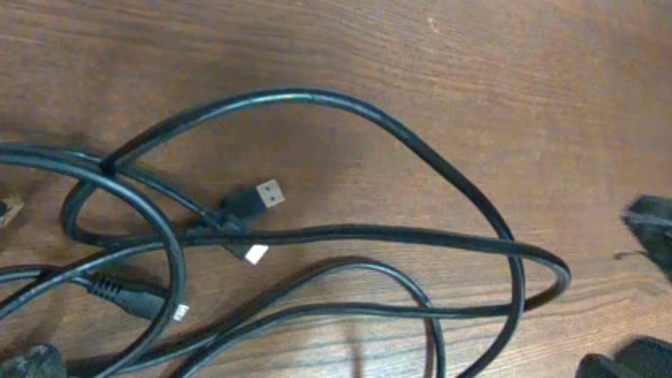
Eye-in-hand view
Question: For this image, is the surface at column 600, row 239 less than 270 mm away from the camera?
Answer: No

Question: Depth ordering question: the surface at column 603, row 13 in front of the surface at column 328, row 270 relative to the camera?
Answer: No

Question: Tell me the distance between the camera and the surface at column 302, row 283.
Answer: 285 mm

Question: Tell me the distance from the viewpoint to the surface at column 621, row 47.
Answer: 544 mm

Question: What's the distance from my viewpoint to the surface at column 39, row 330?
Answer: 213 mm

